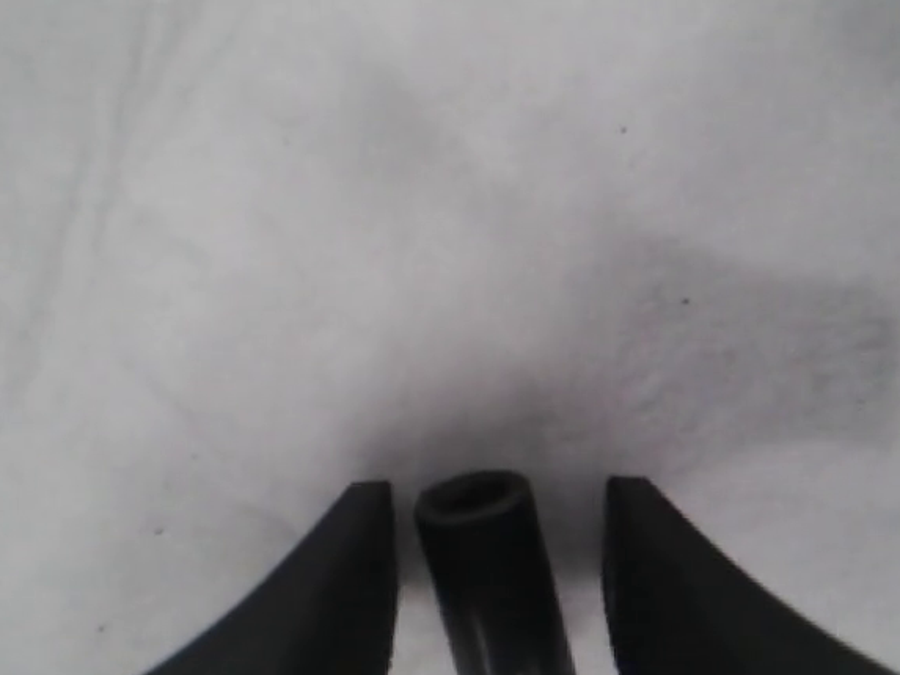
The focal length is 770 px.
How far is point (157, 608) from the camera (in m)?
0.123
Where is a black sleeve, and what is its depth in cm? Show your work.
Position in the image: (495, 603)
Edges: (444, 616), (553, 586)
Size in pixels = √((553 − 444)² + (616 − 586)²) = 113 px
Actual size ≈ 1.6 cm
Distance from the camera = focal length × actual size / size in pixels = 770 × 1.6 / 113 = 10.9 cm
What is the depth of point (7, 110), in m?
0.108
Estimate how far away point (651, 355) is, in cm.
12.0
